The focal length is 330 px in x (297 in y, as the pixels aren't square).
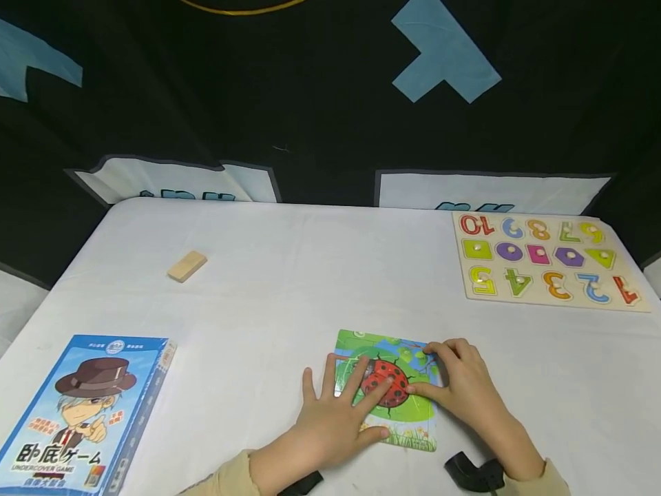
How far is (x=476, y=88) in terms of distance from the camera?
1.500 feet

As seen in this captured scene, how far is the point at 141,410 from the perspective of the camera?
1.363 feet

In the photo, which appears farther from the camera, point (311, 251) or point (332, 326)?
point (311, 251)

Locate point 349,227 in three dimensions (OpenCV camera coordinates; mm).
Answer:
(37, -45, 657)

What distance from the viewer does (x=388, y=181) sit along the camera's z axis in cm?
62.4

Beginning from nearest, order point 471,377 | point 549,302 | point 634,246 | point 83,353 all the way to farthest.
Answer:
point 471,377 → point 83,353 → point 549,302 → point 634,246

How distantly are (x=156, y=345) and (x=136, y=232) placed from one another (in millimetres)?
285

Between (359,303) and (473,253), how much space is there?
0.236 m

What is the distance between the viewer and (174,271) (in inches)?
22.28

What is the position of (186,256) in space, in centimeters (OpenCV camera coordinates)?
(-24.6, 1.6, 58.8)

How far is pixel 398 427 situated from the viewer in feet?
1.355

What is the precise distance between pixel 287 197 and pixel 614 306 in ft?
1.976

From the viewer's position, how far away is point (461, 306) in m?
0.525

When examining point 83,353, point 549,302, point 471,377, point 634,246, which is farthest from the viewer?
point 634,246

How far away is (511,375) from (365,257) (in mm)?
298

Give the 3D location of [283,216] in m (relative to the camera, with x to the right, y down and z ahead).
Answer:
(-0.093, -0.071, 0.682)

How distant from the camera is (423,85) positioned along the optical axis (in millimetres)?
456

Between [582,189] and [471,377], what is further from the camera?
[582,189]

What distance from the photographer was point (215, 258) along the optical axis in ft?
1.968

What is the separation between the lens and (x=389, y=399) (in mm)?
440

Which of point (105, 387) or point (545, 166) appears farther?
point (545, 166)

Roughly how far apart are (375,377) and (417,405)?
0.064 m

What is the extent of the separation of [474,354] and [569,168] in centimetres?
41.2
